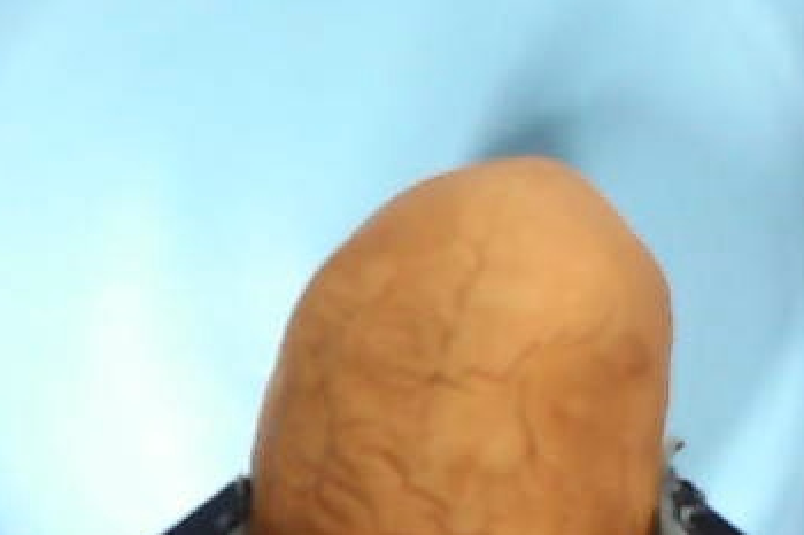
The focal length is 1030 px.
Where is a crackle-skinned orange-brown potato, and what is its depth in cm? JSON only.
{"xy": [462, 432], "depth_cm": 10.4}
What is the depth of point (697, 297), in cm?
17.7
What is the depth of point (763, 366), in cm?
17.7
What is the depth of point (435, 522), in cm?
10.3
